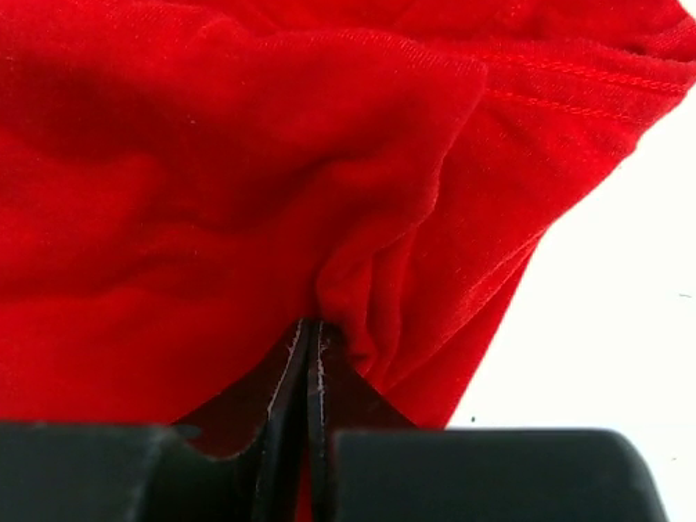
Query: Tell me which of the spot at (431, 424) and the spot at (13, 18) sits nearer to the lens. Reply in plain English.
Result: The spot at (13, 18) is nearer.
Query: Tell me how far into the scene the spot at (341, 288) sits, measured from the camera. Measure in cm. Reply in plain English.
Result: That's 12.8 cm.
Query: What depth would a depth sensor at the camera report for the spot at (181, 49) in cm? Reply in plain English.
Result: That's 10.3 cm.
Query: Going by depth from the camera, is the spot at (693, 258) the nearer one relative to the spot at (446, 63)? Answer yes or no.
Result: no
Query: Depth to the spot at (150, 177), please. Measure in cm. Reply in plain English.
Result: Around 12.3 cm.
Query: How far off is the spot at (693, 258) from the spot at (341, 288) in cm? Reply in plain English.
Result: They're about 10.1 cm apart.
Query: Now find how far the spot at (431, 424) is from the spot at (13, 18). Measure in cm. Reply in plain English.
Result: Close to 13.8 cm.
